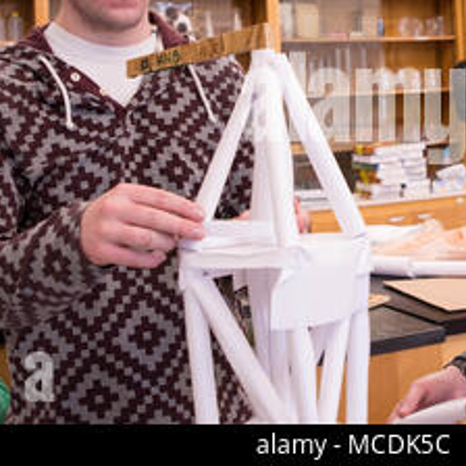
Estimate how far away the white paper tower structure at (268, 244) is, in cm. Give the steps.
Endpoints: (270, 49), (268, 423)
Actual size ≈ 37.6 cm
Apparent size = √((270 − 268)² + (423 − 49)²) = 374 px
Focal length ≈ 830 px
Distance = focal length × actual size ÷ apparent size = 830 × 37.6 ÷ 374 = 83.4 cm
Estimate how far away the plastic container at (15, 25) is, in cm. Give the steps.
Endpoints: (15, 10), (15, 41)
Actual size ≈ 17.3 cm
Apparent size = 41 − 10 = 31 px
Distance = focal length × actual size ÷ apparent size = 830 × 17.3 ÷ 31 = 463.2 cm
